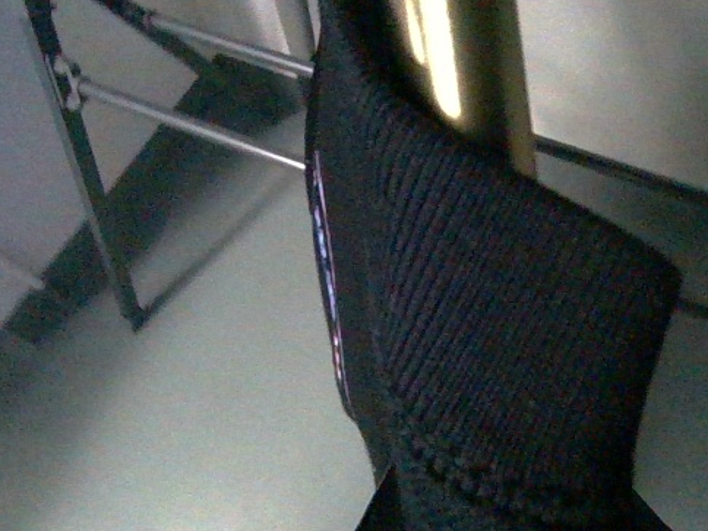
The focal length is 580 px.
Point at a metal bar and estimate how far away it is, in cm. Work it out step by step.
Location: (457, 18)
Edges: (395, 45), (518, 30)
Size in the image = √((518 - 395)² + (45 - 30)²) = 124 px
Real size ≈ 1.7 cm
Depth = focal length · real size / size in the image = 580 · 1.7 / 124 = 8.0 cm
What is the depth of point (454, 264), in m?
0.063
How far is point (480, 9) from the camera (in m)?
0.076
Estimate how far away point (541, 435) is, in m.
0.061
